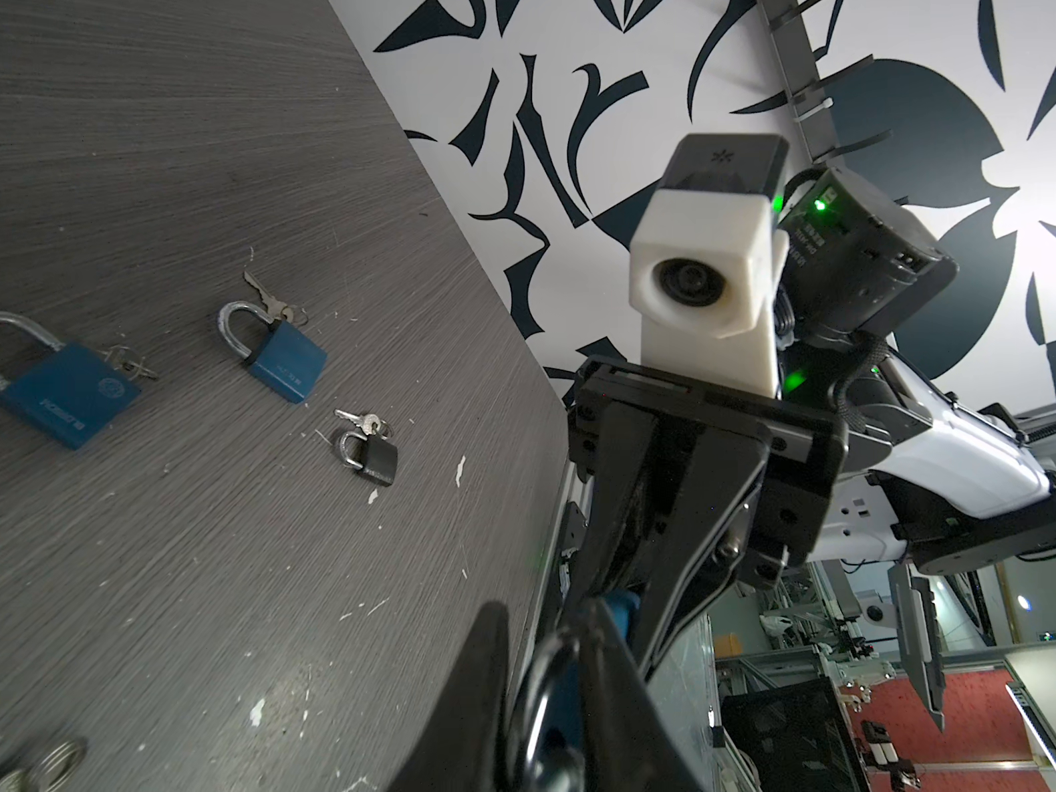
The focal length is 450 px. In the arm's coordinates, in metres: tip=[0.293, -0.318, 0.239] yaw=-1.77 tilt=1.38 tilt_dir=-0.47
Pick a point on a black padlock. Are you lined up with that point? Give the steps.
Black padlock: pixel (379, 459)
Spot straight below the gripper: (85, 744)
Error right in the image: about 0.087 m
Error up in the image: about 0.172 m
Image right, in the arm's axes = (cos(yaw), sin(yaw)) = (cos(-1.77), sin(-1.77)) = (-0.198, -0.980)
Image up, in the arm's axes = (-sin(yaw), cos(yaw)) = (0.980, -0.198)
Move = error right * image right + error up * image up = 0.087 * (-0.198, -0.980) + 0.172 * (0.980, -0.198) = (0.151, -0.119) m
New position = tip + move = (0.293, -0.318) + (0.151, -0.119) = (0.444, -0.437) m
Length of the move = sqrt(0.151^2 + (-0.119)^2) = 0.192 m
Lined up (within 0.02 m)? 0.192 >= 0.02, so no
